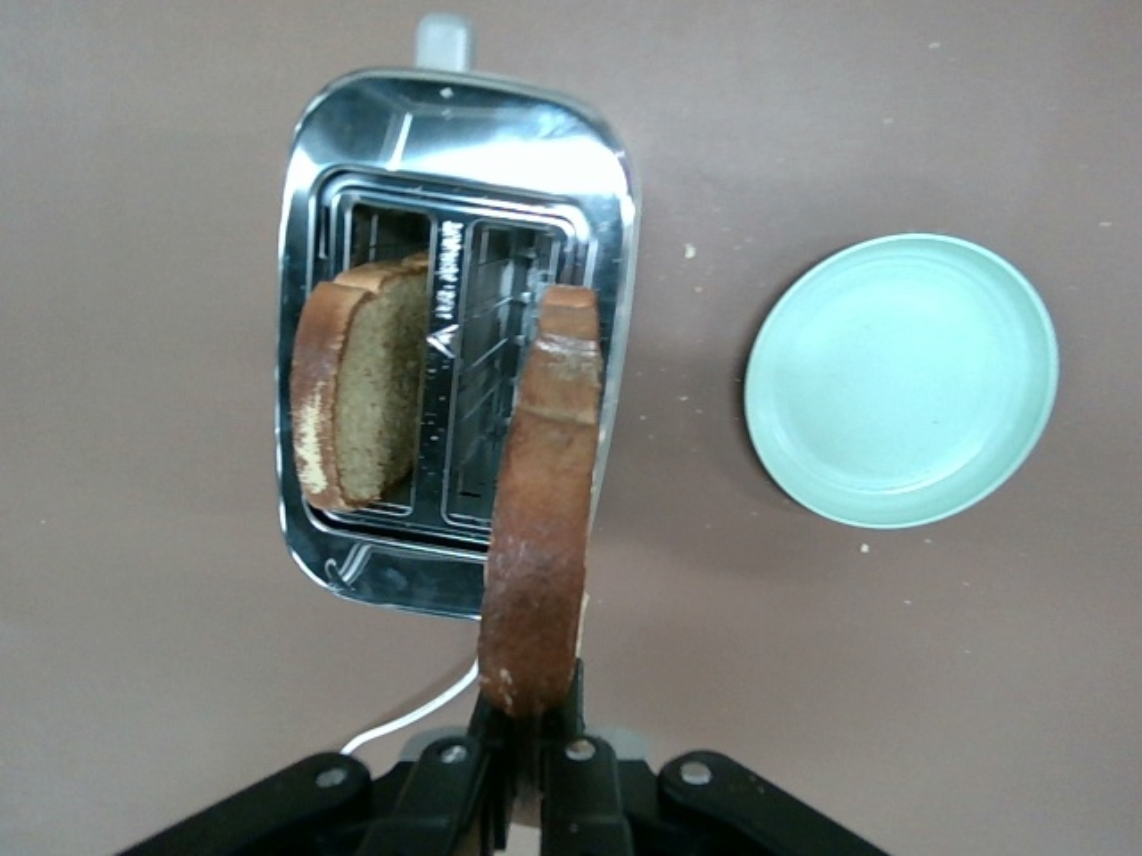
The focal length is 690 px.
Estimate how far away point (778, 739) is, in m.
0.57
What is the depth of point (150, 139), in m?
0.46
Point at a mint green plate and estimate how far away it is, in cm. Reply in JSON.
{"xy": [902, 375], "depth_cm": 46.7}
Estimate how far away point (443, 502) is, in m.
0.33
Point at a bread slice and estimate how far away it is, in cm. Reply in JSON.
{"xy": [363, 329], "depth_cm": 27.8}
